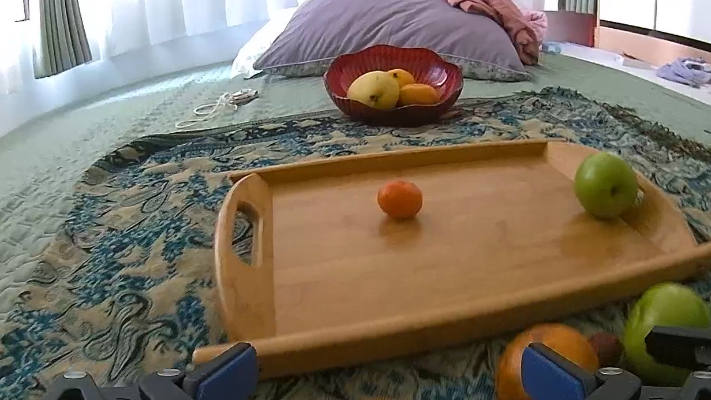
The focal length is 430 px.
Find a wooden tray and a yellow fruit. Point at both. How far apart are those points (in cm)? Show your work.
Wooden tray: pixel (502, 249), depth ≈ 31.1 cm
Yellow fruit: pixel (377, 88), depth ≈ 58.5 cm
Offset across the image ≈ 24.6 cm
Depth offset = 58.5 − 31.1 = 27.4 cm
Straight-line distance = √(offset across the image² + depth offset²) = √(24.6² + 27.4²) = 36.8 cm
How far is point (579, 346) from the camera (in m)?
0.186
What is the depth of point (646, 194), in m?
0.332
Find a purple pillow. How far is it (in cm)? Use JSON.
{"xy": [348, 17], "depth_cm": 97.2}
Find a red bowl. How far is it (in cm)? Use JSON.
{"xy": [428, 69], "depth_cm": 68.4}
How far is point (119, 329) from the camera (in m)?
0.240
